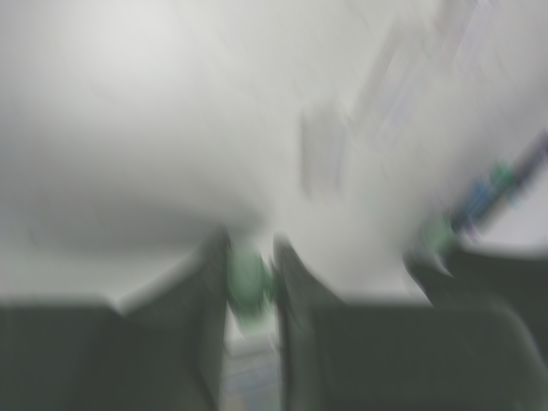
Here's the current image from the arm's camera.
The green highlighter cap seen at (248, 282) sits 3.0 centimetres from the gripper's fingertips.
